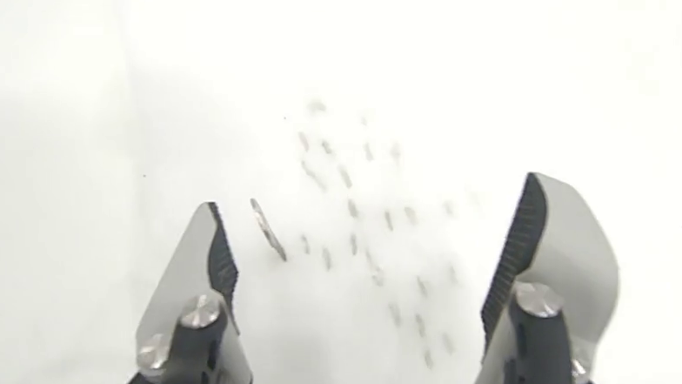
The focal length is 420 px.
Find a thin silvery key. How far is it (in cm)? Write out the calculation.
Location: (268, 229)
Endpoints: (250, 199), (284, 261)
Span in the image = √((284 - 250)² + (261 - 199)²) = 71 px
Physical span ≈ 2.9 cm
Depth = focal length · physical span / span in the image = 420 · 2.9 / 71 = 17.2 cm
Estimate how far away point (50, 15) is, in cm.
19.2
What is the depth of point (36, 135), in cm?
17.4
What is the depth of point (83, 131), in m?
0.17
